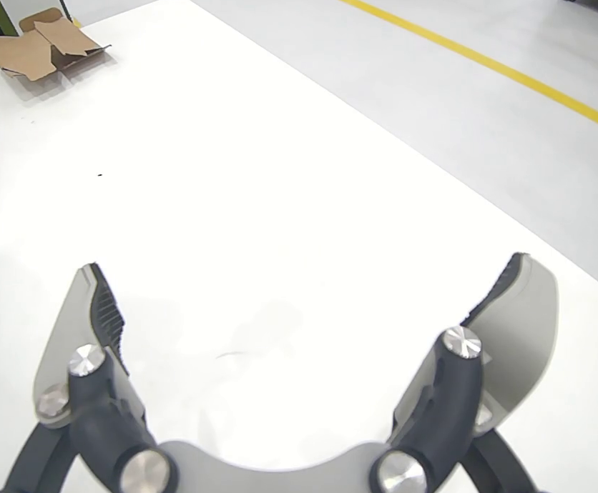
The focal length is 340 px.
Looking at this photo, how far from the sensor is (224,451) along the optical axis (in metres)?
0.24

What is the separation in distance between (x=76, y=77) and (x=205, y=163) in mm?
283

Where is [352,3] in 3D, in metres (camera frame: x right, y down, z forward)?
(0.323, -1.483, 1.990)

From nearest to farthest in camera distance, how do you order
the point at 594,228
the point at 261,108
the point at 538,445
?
the point at 538,445
the point at 261,108
the point at 594,228

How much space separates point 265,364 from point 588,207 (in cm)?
141.5

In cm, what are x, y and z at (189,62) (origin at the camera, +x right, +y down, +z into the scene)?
(-16.6, -27.9, 49.7)

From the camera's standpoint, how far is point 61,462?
0.07m

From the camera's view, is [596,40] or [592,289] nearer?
[592,289]

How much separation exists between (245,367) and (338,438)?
0.09 m

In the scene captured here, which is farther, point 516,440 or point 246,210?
point 246,210

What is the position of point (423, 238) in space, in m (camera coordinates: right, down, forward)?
(0.122, -0.009, 0.334)

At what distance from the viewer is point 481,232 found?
0.34 meters

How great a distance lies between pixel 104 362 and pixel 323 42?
200.0 centimetres

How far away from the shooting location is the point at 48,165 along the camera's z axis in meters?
0.39

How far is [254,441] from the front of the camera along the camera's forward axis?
0.24 meters

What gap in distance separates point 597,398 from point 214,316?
1.030 feet

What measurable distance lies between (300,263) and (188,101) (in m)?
0.29

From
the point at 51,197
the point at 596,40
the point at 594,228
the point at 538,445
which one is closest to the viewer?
the point at 538,445

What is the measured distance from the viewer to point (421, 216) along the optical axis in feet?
1.15

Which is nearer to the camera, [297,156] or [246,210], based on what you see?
[246,210]

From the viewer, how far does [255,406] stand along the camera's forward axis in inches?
10.05

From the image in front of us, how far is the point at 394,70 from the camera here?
1.62 m

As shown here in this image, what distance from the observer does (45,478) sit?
69 mm
